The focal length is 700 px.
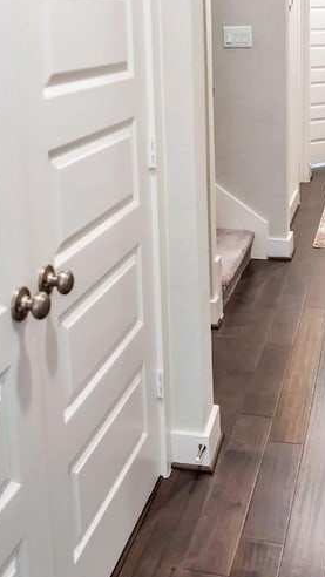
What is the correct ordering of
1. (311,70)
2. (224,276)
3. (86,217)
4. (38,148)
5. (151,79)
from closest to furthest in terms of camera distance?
(38,148) → (86,217) → (151,79) → (224,276) → (311,70)

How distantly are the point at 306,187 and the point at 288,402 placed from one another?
138 inches

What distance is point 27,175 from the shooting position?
127 centimetres

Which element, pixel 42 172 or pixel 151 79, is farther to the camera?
pixel 151 79

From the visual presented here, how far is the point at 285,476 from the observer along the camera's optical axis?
2.34m

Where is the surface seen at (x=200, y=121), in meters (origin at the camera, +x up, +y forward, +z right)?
(0.50, 2.04, 0.11)

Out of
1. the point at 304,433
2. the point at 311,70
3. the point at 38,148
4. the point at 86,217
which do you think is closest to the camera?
the point at 38,148

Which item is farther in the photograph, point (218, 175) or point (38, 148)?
point (218, 175)

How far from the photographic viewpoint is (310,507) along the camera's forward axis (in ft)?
7.24

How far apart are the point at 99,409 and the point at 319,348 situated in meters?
1.65

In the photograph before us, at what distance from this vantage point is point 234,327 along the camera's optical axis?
11.1 feet

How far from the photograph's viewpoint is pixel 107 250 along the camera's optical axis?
1.69m

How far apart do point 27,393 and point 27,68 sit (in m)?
0.59

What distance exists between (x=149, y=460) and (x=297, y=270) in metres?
2.14

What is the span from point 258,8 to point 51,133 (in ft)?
9.19

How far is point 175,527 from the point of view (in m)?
2.14

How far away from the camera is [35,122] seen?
1.27m

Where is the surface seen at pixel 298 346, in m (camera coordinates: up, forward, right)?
(-0.24, 3.19, 0.60)

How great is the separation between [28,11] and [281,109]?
2.89 metres

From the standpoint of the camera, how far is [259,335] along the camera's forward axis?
3.30 meters

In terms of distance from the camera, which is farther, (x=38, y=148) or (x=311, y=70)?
(x=311, y=70)

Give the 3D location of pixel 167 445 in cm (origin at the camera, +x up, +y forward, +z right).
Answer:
(-47, 231, 2)

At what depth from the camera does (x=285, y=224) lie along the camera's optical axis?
4181 millimetres
